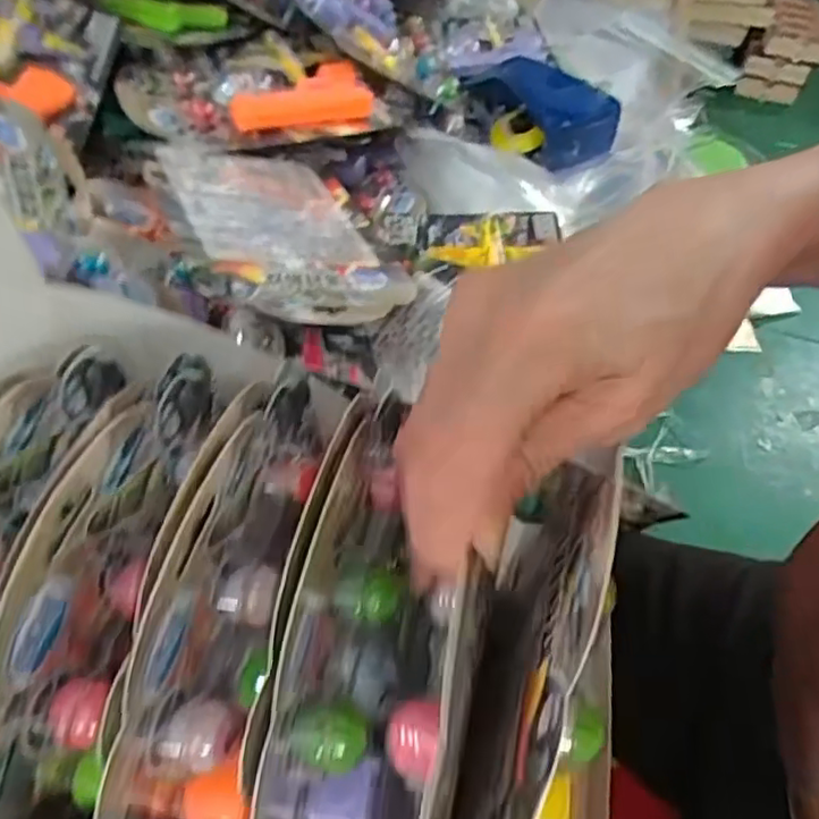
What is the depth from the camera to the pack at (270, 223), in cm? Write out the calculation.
Edges: (193, 143), (361, 323)
Physical size parallel to the image plane ≈ 16.0 cm
Size in pixels = √((361 − 193)² + (323 − 143)²) = 246 px
Focal length ≈ 690 px
Depth = focal length × physical size / size in pixels = 690 × 16.0 / 246 = 44.9 cm
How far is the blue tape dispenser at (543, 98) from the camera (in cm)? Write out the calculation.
Edges: (506, 60), (602, 155)
Physical size parallel to the image plane ≈ 13.7 cm
Size in pixels = √((602 − 506)² + (155 − 60)²) = 135 px
Depth = focal length × physical size / size in pixels = 690 × 13.7 / 135 = 70.0 cm
